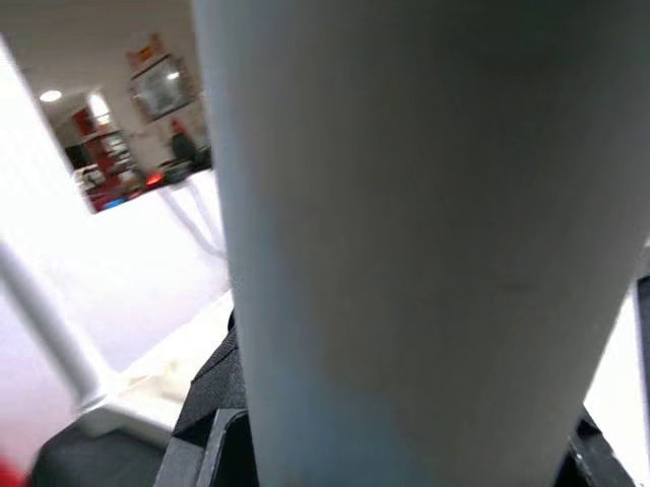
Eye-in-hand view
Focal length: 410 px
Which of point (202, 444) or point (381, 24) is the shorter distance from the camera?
point (381, 24)
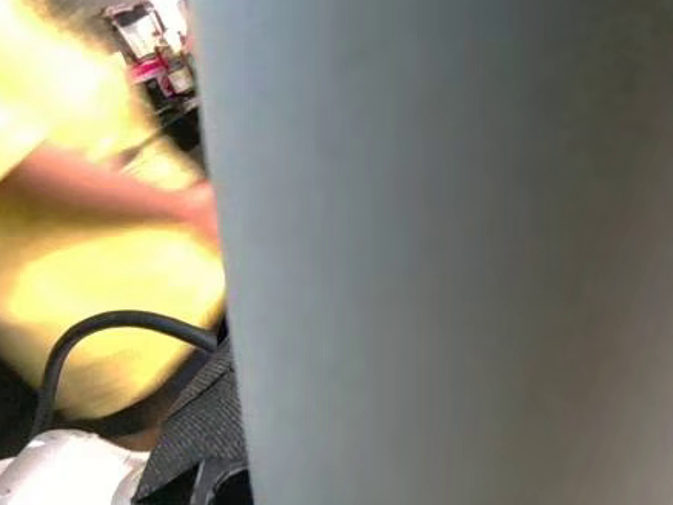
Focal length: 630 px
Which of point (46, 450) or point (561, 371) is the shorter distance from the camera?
point (561, 371)
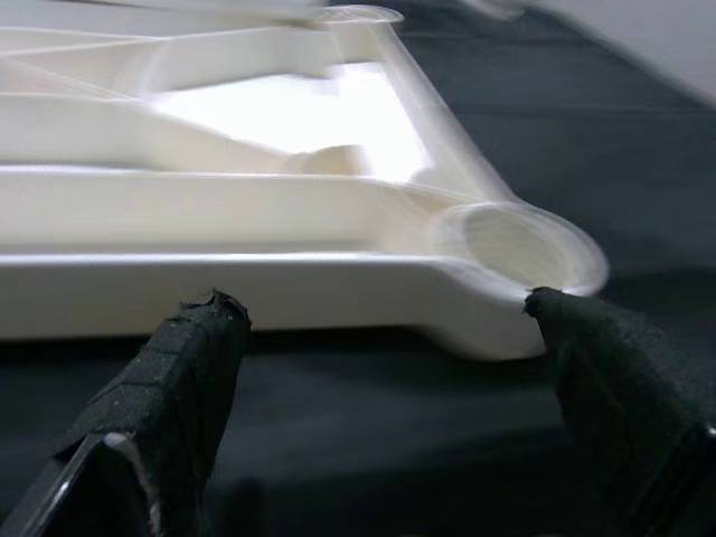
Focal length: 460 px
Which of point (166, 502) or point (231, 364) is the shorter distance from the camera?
point (166, 502)
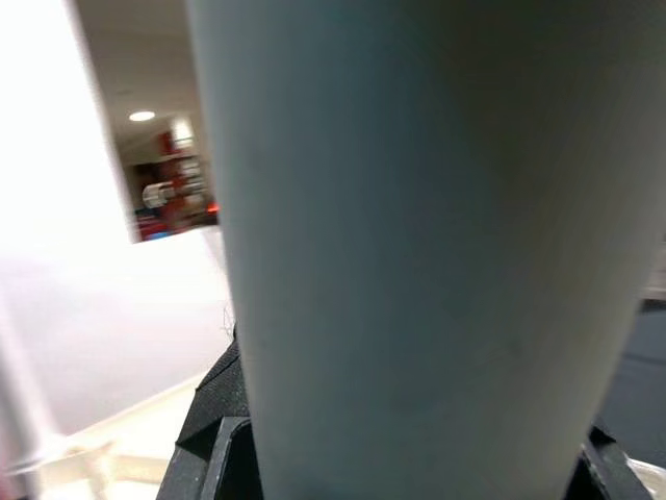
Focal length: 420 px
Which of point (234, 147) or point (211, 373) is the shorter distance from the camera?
point (234, 147)
